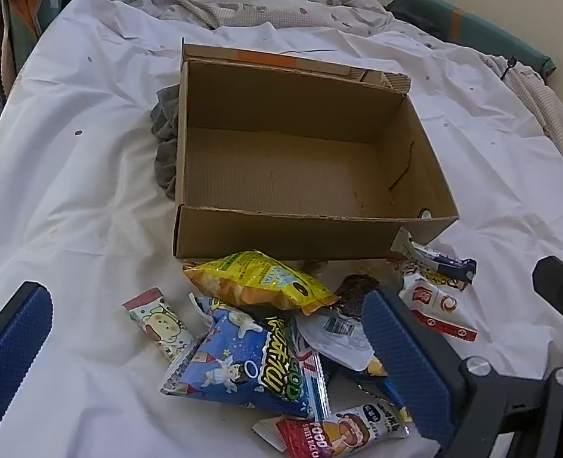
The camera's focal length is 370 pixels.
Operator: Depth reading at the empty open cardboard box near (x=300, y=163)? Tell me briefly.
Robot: Maybe 0.455 metres.
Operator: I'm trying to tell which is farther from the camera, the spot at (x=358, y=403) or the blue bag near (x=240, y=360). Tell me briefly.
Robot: The farther one is the spot at (x=358, y=403).
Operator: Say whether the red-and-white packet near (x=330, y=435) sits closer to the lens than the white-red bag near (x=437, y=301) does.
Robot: yes
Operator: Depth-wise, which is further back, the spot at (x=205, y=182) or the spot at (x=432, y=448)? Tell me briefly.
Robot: The spot at (x=205, y=182) sits farther back.
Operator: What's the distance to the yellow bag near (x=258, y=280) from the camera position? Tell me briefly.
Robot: 0.266 metres from the camera.
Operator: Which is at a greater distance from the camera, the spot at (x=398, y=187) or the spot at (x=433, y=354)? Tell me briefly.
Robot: The spot at (x=398, y=187).
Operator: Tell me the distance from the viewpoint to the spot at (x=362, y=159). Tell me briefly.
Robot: It's 0.492 metres away.
